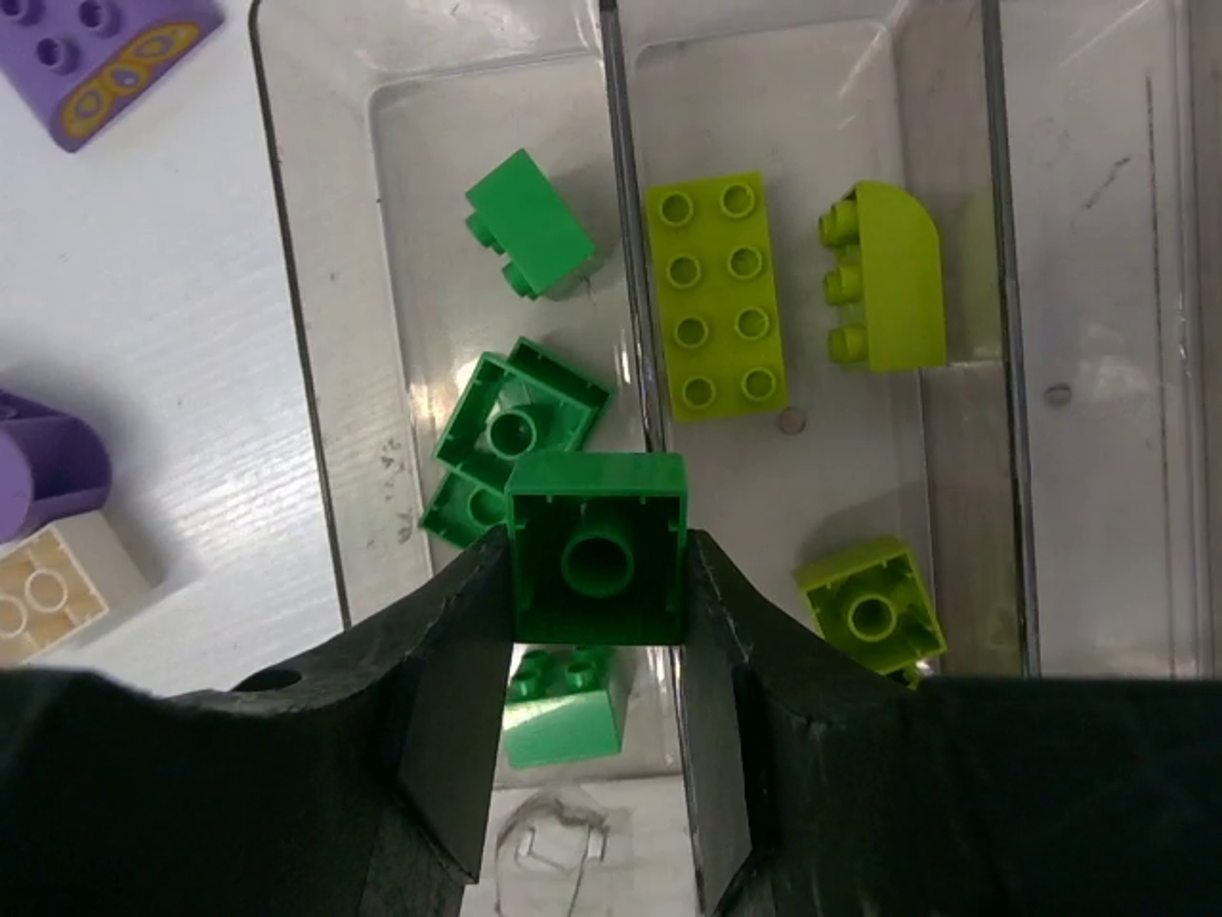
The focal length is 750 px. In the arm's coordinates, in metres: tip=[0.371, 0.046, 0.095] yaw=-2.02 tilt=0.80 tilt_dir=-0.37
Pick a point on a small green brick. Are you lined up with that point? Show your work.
Small green brick: pixel (524, 220)
Spot straight below the gripper: (599, 547)
Gap right in the picture ≈ -0.024 m
Gap up in the picture ≈ 0.074 m
Picture right, in the arm's axes = (cos(yaw), sin(yaw)) = (cos(-2.02), sin(-2.02)) = (-0.434, -0.901)
Picture up, in the arm's axes = (-sin(yaw), cos(yaw)) = (0.901, -0.434)
Move = gap right * picture right + gap up * picture up = -0.024 * (-0.434, -0.901) + 0.074 * (0.901, -0.434) = (0.077, -0.010) m
Target = tip + move = (0.371, 0.046) + (0.077, -0.010) = (0.448, 0.036) m
Distance to move = sqrt(0.077^2 + (-0.010)^2) = 0.078 m
Lined up (within 0.02 m)? 0.078 >= 0.02, so no
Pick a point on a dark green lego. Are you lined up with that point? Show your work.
Dark green lego: pixel (596, 520)
Spot straight below the gripper: (599, 547)
Gap right in the picture ≈ 0.000 m
Gap up in the picture ≈ 0.005 m
Picture right, in the arm's axes = (cos(yaw), sin(yaw)) = (cos(-2.02), sin(-2.02)) = (-0.434, -0.901)
Picture up, in the arm's axes = (-sin(yaw), cos(yaw)) = (0.901, -0.434)
Move = gap right * picture right + gap up * picture up = 0.000 * (-0.434, -0.901) + 0.005 * (0.901, -0.434) = (0.005, -0.002) m
Target = tip + move = (0.371, 0.046) + (0.005, -0.002) = (0.376, 0.044) m
Distance to move = sqrt(0.005^2 + (-0.002)^2) = 0.005 m
Lined up (within 0.02 m)? 0.005 < 0.02, so yes
